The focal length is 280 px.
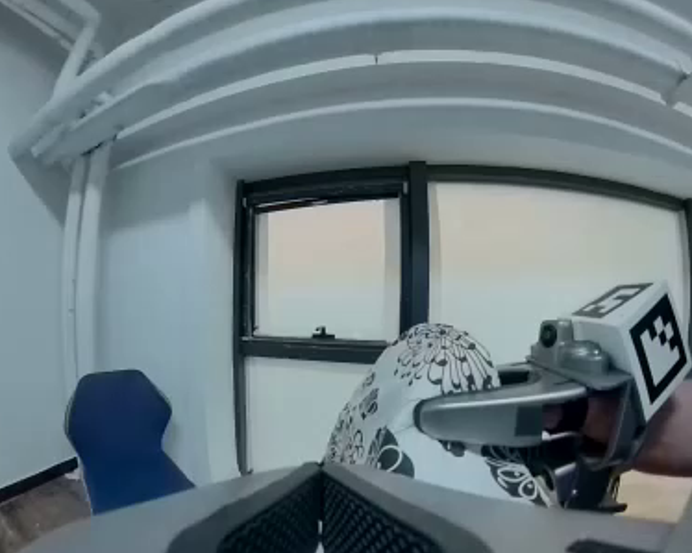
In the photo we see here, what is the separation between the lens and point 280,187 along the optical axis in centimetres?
141.3

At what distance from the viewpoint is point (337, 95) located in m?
1.127

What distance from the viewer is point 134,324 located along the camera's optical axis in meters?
1.197

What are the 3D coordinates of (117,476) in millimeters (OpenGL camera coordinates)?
(-921, -787, -725)

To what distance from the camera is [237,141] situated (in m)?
1.189

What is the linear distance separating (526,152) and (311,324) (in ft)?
4.223

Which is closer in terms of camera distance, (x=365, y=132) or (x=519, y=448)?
(x=519, y=448)

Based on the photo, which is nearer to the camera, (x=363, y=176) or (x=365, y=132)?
(x=365, y=132)

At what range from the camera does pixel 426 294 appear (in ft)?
3.963

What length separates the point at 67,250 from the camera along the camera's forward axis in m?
1.072

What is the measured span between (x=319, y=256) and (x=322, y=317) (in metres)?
0.311

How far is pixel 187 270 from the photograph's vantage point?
1157mm

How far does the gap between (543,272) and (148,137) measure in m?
2.091

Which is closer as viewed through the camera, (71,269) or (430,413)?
(430,413)

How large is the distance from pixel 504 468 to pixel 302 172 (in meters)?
1.462

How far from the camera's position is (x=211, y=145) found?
3.985ft

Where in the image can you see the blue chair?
(130, 433)

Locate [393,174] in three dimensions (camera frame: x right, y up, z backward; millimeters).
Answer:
(226, 485, -1324)
